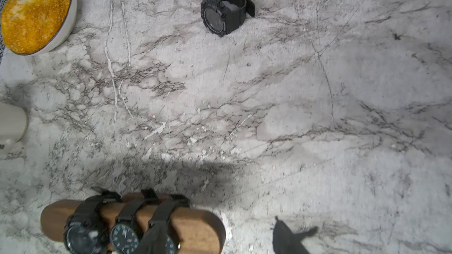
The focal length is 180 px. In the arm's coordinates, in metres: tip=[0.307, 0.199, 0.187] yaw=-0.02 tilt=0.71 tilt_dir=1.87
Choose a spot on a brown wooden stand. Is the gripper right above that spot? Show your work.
Brown wooden stand: pixel (198, 227)
Where the gripper would land: (252, 194)
Offset right in the picture ≈ -0.049 m
Offset up in the picture ≈ -0.024 m
Picture right, in the arm's axes = (cos(yaw), sin(yaw)) = (cos(-0.02), sin(-0.02)) = (1.000, -0.020)
Picture up, in the arm's axes = (-sin(yaw), cos(yaw)) = (0.020, 1.000)
Move = offset right * picture right + offset up * picture up = -0.049 * (1.000, -0.020) + (-0.024) * (0.020, 1.000) = (-0.049, -0.023) m
Target = tip + move = (0.307, 0.199) + (-0.049, -0.023) = (0.258, 0.176) m
Distance to move = sqrt((-0.049)^2 + (-0.023)^2) = 0.054 m
Lined up (within 0.02 m)? 0.054 >= 0.02, so no
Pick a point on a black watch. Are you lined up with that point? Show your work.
Black watch: pixel (227, 4)
Where the gripper would land: (252, 194)
Offset right in the picture ≈ -0.028 m
Offset up in the picture ≈ 0.269 m
Picture right, in the arm's axes = (cos(yaw), sin(yaw)) = (cos(-0.02), sin(-0.02)) = (1.000, -0.020)
Picture up, in the arm's axes = (-sin(yaw), cos(yaw)) = (0.020, 1.000)
Move = offset right * picture right + offset up * picture up = -0.028 * (1.000, -0.020) + 0.269 * (0.020, 1.000) = (-0.023, 0.270) m
Target = tip + move = (0.307, 0.199) + (-0.023, 0.270) = (0.284, 0.469) m
Distance to move = sqrt((-0.023)^2 + 0.270^2) = 0.271 m
Lined up (within 0.02 m)? 0.271 >= 0.02, so no
